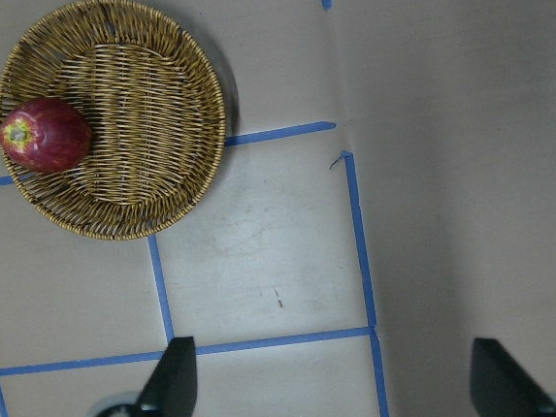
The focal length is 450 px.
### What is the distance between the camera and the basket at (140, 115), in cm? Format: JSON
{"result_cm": 50}

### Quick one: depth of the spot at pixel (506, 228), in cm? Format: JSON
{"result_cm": 48}

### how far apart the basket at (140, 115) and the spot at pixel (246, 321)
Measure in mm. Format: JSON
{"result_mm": 264}

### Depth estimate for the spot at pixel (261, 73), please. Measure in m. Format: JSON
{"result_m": 0.49}

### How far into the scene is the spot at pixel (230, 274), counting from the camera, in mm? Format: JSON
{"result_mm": 523}

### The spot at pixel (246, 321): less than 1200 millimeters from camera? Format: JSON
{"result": true}

